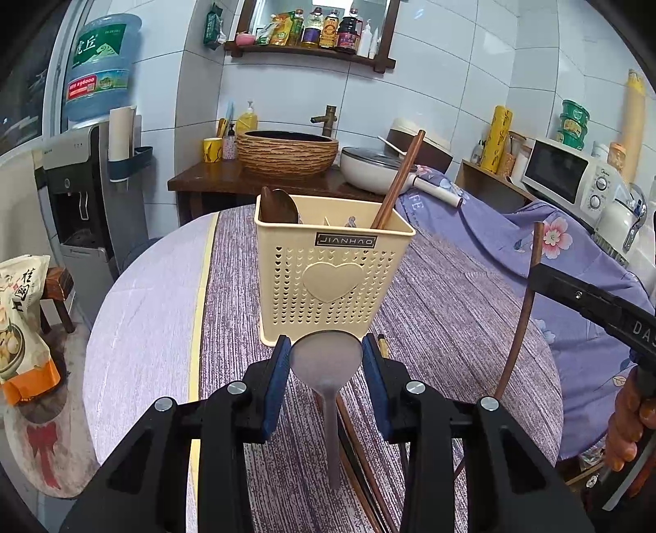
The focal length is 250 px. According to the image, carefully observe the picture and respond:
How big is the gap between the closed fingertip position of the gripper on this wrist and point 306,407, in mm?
136

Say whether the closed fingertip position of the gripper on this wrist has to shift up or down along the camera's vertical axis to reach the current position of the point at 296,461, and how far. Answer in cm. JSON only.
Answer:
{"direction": "down", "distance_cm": 13.0}

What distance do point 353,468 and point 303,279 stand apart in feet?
0.598

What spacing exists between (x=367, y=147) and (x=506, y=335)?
1.058 meters

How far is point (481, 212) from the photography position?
76.2 cm

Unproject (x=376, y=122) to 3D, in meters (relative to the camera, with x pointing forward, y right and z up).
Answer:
(1.030, 0.236, 0.735)

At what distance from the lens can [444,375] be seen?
0.907ft

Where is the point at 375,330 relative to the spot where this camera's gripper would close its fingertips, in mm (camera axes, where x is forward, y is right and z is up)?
(195, 64, -38)

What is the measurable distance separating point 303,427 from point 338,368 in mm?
144

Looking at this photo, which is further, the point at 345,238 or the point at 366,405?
the point at 366,405

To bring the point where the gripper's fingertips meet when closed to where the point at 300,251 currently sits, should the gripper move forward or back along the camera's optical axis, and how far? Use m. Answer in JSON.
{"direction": "forward", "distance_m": 0.076}

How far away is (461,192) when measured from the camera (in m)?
0.782

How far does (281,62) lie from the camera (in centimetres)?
82.9

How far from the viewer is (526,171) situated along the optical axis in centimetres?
77.4

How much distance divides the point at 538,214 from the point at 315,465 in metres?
0.948

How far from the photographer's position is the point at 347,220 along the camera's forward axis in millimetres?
271

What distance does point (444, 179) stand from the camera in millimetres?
780

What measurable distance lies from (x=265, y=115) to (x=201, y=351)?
1.125 meters

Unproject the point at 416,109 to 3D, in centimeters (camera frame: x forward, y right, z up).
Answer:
(98.1, 43.4, 81.6)

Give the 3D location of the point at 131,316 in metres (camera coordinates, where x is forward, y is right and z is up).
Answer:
(0.259, -0.263, -0.054)

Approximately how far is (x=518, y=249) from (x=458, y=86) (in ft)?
2.967

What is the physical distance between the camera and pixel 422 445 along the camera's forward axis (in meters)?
0.053

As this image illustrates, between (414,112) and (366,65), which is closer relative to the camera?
(366,65)

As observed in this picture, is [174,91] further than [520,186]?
No

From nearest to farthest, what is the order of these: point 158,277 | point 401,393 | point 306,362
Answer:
point 401,393 → point 306,362 → point 158,277

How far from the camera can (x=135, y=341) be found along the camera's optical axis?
23.3 cm

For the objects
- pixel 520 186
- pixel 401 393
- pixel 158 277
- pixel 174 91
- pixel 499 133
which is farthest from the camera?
pixel 499 133
